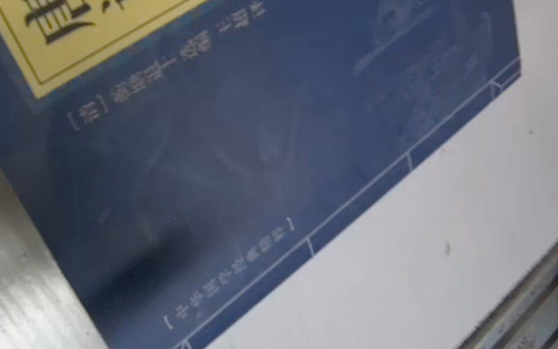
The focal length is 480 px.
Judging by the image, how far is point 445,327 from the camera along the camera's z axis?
245mm

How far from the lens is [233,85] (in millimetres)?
128

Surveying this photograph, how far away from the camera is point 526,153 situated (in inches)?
10.09

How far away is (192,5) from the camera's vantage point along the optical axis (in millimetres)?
116

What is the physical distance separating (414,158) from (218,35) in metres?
0.090

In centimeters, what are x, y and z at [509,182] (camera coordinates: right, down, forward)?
(10.6, 0.2, 25.3)

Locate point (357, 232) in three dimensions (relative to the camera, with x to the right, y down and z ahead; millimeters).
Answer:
(29, 21, 200)

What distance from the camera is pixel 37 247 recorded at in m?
0.128

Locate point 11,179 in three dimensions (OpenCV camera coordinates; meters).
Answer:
(-0.061, 0.001, 0.100)

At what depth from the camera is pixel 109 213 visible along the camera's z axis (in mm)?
116

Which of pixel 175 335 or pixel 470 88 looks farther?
pixel 470 88

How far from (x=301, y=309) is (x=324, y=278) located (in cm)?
1.4

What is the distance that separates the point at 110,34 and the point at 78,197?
3.8 centimetres

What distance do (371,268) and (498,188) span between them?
8.1 centimetres

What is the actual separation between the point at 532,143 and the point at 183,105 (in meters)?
0.198

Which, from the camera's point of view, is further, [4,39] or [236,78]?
[236,78]

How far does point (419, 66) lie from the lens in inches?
6.72

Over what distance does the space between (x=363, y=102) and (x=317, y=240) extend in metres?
0.044

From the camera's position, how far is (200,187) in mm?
129

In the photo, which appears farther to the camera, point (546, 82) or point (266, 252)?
point (546, 82)

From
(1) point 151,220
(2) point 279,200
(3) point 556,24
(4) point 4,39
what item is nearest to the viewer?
(4) point 4,39

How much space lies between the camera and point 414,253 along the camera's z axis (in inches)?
8.76

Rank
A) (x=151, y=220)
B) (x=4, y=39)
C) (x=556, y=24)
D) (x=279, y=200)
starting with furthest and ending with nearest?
(x=556, y=24)
(x=279, y=200)
(x=151, y=220)
(x=4, y=39)
